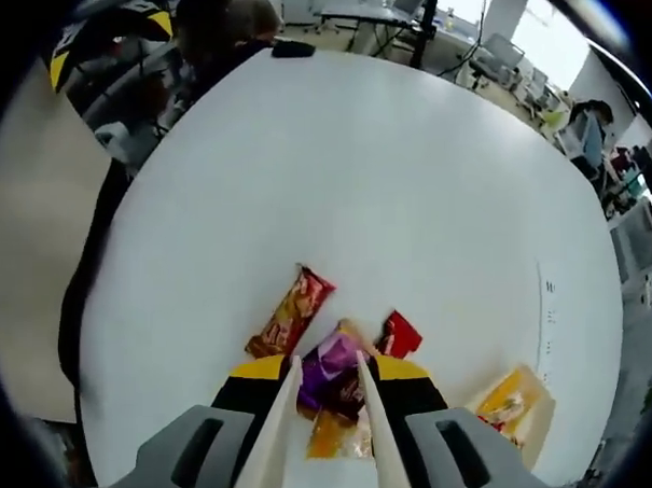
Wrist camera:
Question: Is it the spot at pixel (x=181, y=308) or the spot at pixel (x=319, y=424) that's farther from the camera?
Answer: the spot at pixel (x=181, y=308)

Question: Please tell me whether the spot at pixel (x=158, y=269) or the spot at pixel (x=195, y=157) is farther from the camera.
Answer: the spot at pixel (x=195, y=157)

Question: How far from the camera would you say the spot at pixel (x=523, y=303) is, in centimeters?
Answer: 18.6 centimetres

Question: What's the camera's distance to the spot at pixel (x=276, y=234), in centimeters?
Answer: 20.3 centimetres

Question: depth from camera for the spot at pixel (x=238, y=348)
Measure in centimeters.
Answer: 16.1 centimetres

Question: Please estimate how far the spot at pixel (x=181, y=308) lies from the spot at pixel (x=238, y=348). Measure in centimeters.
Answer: 6.6 centimetres

